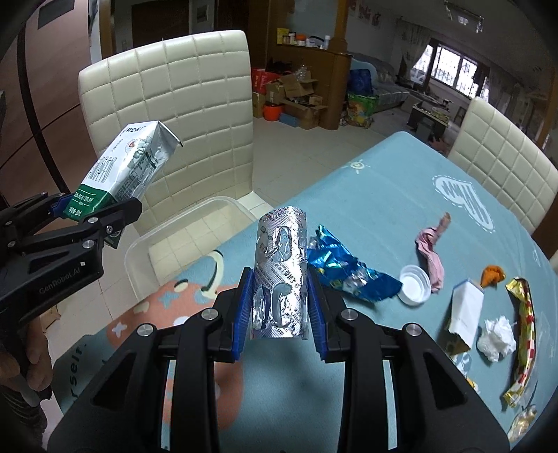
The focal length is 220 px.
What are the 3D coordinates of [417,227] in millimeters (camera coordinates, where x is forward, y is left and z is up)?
(234, -177, -4)

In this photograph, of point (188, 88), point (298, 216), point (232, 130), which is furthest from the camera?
point (232, 130)

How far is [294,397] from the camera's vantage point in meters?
0.12

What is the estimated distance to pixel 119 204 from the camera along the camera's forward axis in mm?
116

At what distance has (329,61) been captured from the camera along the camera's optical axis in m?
1.60

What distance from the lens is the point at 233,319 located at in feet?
0.25

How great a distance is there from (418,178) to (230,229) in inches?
16.35

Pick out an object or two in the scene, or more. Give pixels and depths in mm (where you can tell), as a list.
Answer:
- carton (122,174): 120 mm
- bin (181,240): 526 mm
- white cap (414,284): 174 mm
- small white box (466,309)
- silver blister pack (280,272): 105 mm
- cream chair (174,104): 369 mm

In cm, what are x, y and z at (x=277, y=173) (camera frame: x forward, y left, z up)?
(153.4, 0.9, 36.9)

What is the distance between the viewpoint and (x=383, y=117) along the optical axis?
268.2 cm

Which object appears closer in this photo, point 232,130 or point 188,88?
point 188,88

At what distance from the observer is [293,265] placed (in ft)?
0.35

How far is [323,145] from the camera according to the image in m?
1.86

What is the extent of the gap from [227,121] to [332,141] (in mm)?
1677

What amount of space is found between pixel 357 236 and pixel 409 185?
0.16m

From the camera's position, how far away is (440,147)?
2.21 metres

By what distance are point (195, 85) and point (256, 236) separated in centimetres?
38.4

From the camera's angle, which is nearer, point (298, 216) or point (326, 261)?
point (298, 216)
